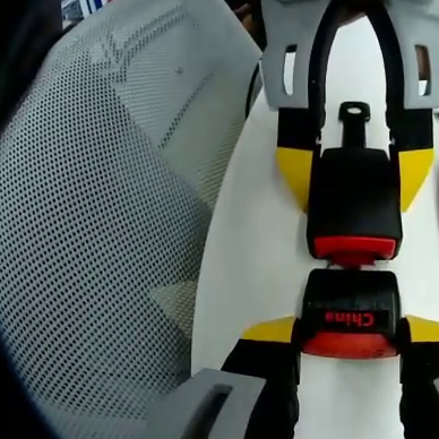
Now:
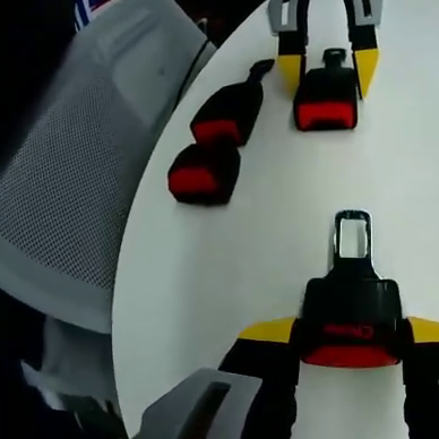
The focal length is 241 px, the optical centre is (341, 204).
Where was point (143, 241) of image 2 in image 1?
hidden
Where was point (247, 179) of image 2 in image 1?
hidden
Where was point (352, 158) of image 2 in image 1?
out of view
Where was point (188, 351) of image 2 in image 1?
out of view
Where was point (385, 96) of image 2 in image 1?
out of view
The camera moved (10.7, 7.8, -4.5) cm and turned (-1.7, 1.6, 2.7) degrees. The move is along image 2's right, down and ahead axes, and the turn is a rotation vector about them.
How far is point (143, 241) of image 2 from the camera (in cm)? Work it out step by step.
Same point in image 1: hidden, so can't triangulate
Depth by eye ≈ 15.5 cm
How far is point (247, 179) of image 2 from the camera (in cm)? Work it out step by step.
Same point in image 1: hidden, so can't triangulate
Depth by eye ≈ 18.4 cm
